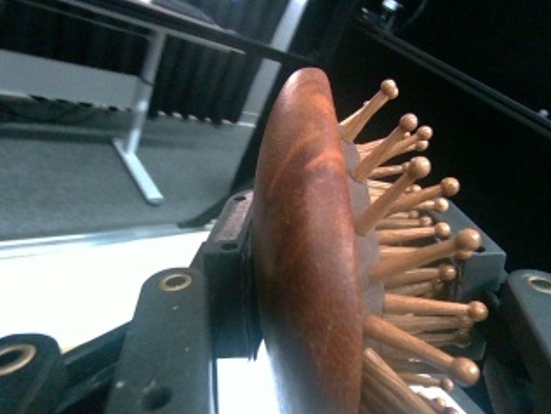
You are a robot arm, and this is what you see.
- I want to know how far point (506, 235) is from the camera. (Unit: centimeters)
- About 102.7 centimeters.
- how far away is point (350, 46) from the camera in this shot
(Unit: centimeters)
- Roughly 137.8 centimeters.
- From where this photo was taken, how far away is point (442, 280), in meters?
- Roughly 0.082 meters.
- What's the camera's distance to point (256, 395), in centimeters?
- It's 40.1 centimeters away.
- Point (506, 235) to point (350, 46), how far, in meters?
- roughly 0.854 meters
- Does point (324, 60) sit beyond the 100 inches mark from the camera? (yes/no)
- No.
